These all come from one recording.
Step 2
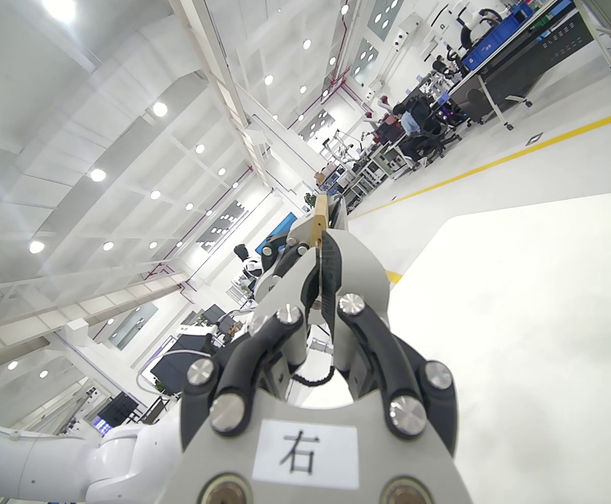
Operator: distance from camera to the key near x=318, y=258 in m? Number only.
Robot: 0.14
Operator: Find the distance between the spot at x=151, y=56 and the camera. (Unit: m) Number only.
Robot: 3.27
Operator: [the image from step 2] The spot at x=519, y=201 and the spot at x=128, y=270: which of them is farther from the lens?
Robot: spot at x=128, y=270
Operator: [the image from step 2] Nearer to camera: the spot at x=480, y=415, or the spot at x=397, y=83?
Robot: spot at x=480, y=415
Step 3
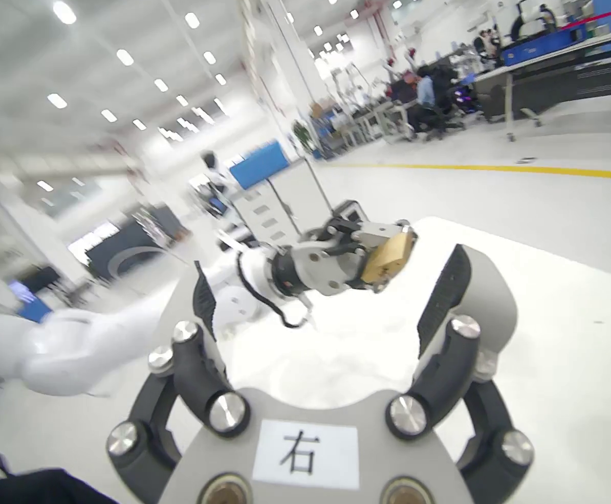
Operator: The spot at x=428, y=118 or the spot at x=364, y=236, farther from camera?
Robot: spot at x=428, y=118
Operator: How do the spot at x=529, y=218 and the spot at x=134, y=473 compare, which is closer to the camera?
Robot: spot at x=134, y=473
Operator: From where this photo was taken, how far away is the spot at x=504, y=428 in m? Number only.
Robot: 0.07
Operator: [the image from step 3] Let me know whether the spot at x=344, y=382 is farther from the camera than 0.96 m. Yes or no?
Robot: No
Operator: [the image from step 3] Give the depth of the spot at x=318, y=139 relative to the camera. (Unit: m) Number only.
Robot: 6.32
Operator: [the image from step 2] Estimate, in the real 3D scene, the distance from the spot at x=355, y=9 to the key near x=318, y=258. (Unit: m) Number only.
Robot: 7.94
